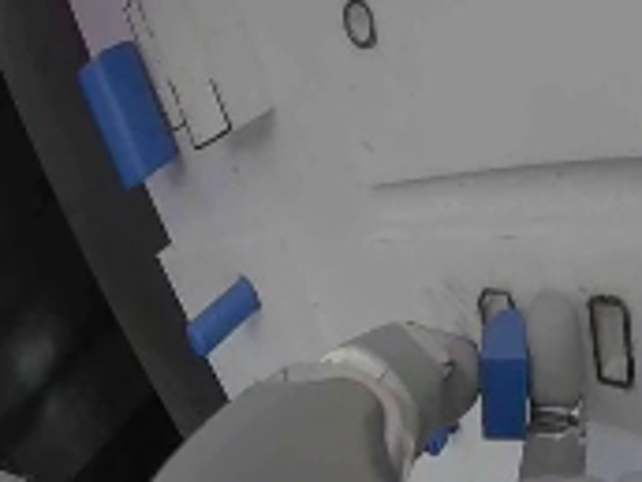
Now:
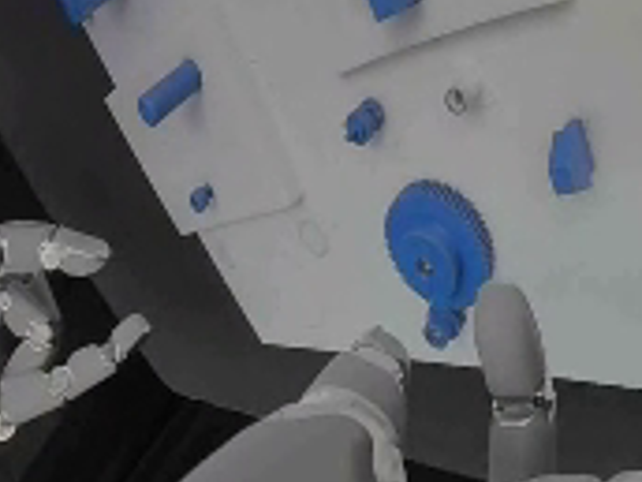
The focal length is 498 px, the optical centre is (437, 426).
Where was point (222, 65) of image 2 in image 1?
[283, 296]
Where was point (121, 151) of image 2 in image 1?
[175, 291]
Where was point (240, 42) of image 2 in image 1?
[306, 281]
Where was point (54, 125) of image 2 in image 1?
[109, 228]
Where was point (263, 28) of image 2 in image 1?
[332, 282]
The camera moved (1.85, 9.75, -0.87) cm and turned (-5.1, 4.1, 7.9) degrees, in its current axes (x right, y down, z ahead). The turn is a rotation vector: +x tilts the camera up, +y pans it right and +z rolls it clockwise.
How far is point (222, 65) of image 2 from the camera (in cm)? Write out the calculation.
Match in image 1: (283, 296)
Lens distortion: too large to triangulate
Depth by eye: about 22.2 cm
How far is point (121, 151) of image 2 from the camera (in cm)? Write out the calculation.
Match in image 1: (175, 291)
Lens distortion: too large to triangulate
Depth by eye: about 34.1 cm
